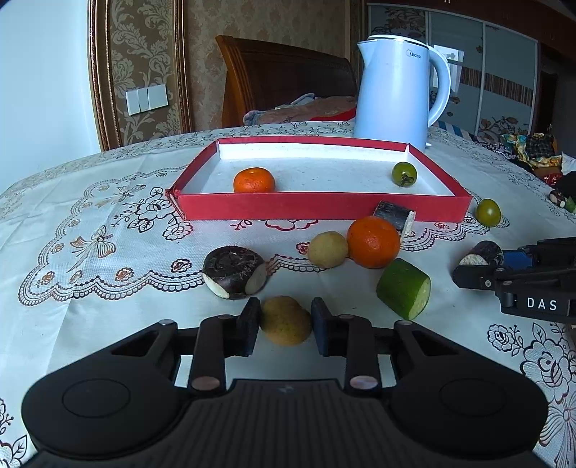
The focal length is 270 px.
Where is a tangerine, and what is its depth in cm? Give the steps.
Location: (254, 180)
Edge pixels: (233, 180), (274, 180)
Size in pixels = 274 − 233 = 41 px
Actual size ≈ 4.3 cm
Depth = focal length × actual size / size in pixels = 270 × 4.3 / 41 = 28.3 cm
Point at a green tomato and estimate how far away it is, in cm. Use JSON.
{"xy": [487, 212], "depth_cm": 25.0}
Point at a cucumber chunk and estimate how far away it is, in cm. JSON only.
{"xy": [403, 289], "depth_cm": 15.6}
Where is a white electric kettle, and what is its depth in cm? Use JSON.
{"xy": [396, 90], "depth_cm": 39.3}
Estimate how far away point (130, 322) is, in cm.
15.9
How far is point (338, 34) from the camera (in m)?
1.999
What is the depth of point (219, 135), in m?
0.560
